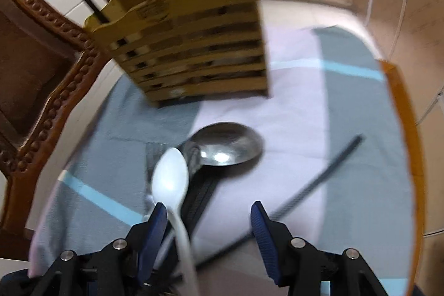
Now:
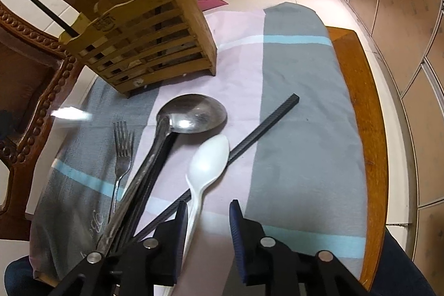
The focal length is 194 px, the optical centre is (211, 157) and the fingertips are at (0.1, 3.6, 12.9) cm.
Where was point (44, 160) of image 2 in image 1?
[49, 171]
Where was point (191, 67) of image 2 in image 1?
[245, 85]
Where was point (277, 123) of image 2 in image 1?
[344, 164]
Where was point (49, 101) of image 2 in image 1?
[61, 100]
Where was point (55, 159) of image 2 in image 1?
[63, 171]
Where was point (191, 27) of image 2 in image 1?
[261, 38]
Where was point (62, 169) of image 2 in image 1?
[71, 183]
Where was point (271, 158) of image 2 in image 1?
[340, 203]
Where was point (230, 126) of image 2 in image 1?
[294, 162]
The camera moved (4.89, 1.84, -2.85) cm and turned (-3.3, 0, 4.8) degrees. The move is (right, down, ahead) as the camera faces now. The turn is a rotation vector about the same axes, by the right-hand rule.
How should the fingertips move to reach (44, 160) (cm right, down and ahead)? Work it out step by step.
Match in image 1: (49, 171)
Lens distortion: too large to triangulate
Depth by eye ≈ 20.8 cm
Right of the camera ≈ -24.6 cm
Down from the camera ≈ 0.4 cm
From the fingertips = (right, down, depth) - fingertips = (-24.6, 0.4, 20.8) - (0.1, 3.6, 12.9) = (-24.7, -3.2, 7.9) cm
Between the fingers? no
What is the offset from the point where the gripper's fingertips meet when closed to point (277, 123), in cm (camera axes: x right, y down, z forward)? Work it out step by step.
Match in image 1: (344, 164)
Lens distortion: too large to triangulate
Depth by eye ≈ 15.5 cm
Right of the camera ≈ 5.6 cm
Down from the camera ≈ -2.9 cm
From the fingertips = (right, down, depth) - fingertips = (5.6, -2.9, 15.5) - (0.1, 3.6, 12.9) = (5.5, -6.5, 2.6) cm
Between the fingers? no
